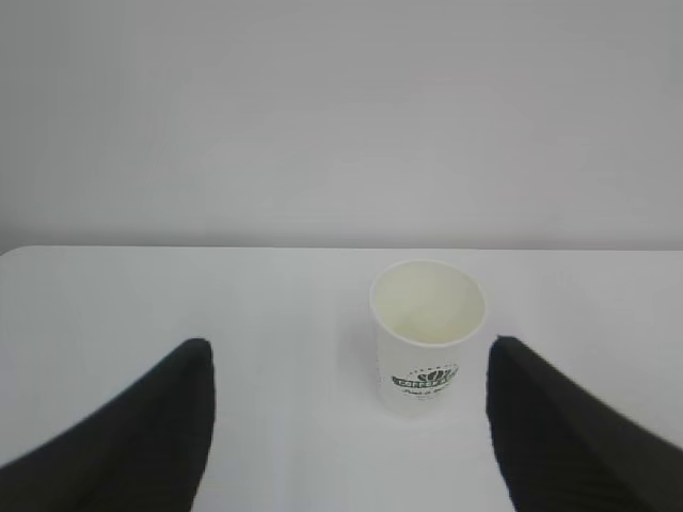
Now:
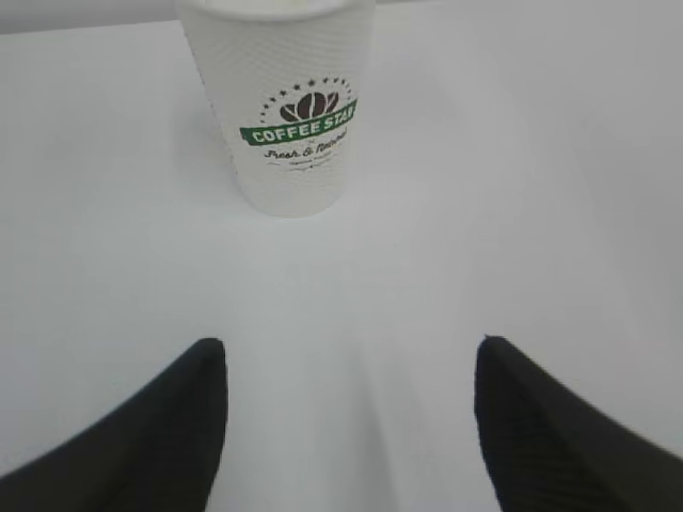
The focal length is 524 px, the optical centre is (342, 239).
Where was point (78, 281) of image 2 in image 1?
[283, 444]
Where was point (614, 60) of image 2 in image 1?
[647, 325]
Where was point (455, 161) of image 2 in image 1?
hidden
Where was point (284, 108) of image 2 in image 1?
[420, 375]
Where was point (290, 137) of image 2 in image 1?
[420, 386]
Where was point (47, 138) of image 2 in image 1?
[262, 333]
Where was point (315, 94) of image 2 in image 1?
[438, 371]
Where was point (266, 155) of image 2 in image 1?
[403, 391]
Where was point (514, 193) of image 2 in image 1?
hidden
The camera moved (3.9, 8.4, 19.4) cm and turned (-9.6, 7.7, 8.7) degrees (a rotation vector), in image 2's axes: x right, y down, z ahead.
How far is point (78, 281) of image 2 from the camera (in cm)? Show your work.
Same point in image 1: (283, 444)
Lens distortion: small
Corrected for the turn = (283, 444) rotated by (9.6, -7.7, -8.7) degrees = (240, 363)
Disparity in x = 240 − 78 = 162 px
Pixels from centre = 240 − 342 = -102 px
Depth = (focal length × move right − pixels from centre × move ahead) / disparity = (524 × 3.9 − (-102) × 19.4) / 162 = (2043.6 − (-1978.8)) / 162 = 4022.4 / 162 = 24.8 cm
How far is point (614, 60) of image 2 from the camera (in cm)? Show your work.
Same point in image 1: (647, 325)
Lens distortion: small
Corrected for the turn = (647, 325) rotated by (9.6, -7.7, -8.7) degrees = (560, 195)
Disparity in y = 195 − 60 = 135 px
Pixels from centre = 195 − 239 = -44 px
Depth = (focal length × move down − pixels from centre × move ahead) / disparity = (524 × 8.4 − (-44) × 19.4) / 135 = (4401.6 − (-853.6)) / 135 = 5255.2 / 135 = 38.9 cm
